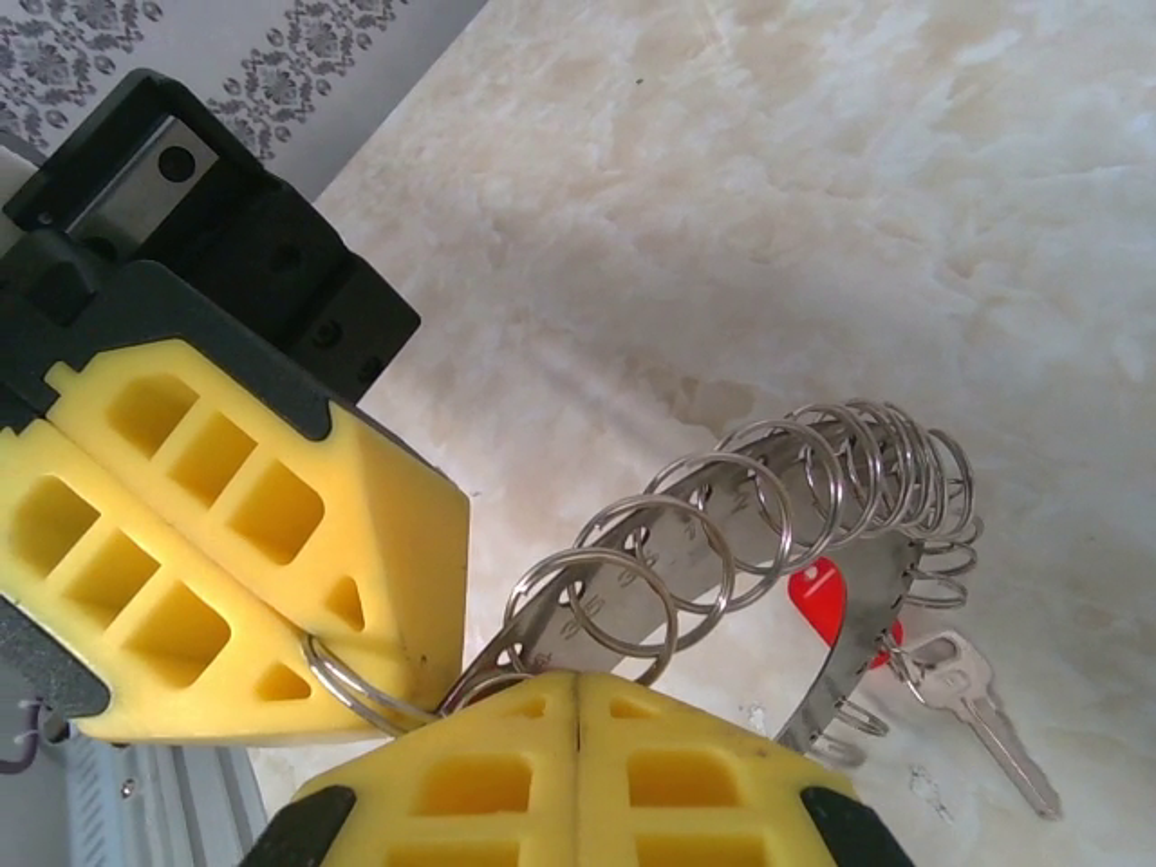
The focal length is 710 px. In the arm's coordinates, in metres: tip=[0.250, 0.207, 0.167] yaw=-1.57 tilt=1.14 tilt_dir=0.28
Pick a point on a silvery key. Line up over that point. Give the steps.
Silvery key: at (976, 701)
Spot straight below the gripper: (867, 829)
Error right in the image ≈ 0.038 m
Error up in the image ≈ 0.030 m
Image right, in the arm's axes = (cos(yaw), sin(yaw)) = (cos(-1.57), sin(-1.57)) = (0.001, -1.000)
Image up, in the arm's axes = (-sin(yaw), cos(yaw)) = (1.000, 0.001)
Move = error right · image right + error up · image up = 0.038 · (0.001, -1.000) + 0.030 · (1.000, 0.001) = (0.030, -0.038) m
Target = tip + move = (0.250, 0.207) + (0.030, -0.038) = (0.280, 0.169) m
Length of the move = √(0.030² + (-0.038)²) = 0.048 m
Lined up before the move (within 0.02 m)? 0.048 ≥ 0.02, so no
